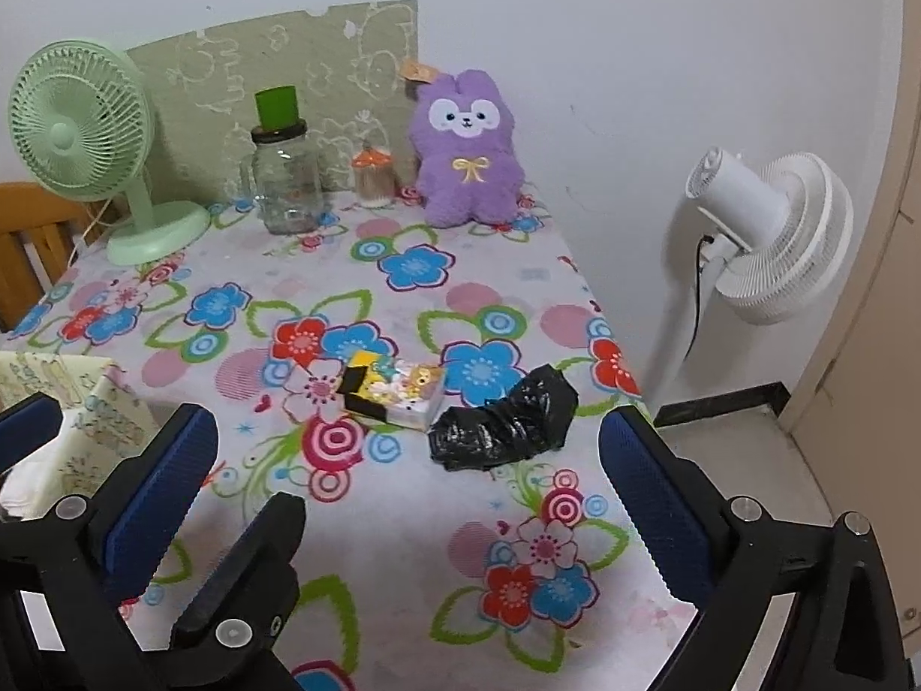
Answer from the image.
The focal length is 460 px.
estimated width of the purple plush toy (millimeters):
118
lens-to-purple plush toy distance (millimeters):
550
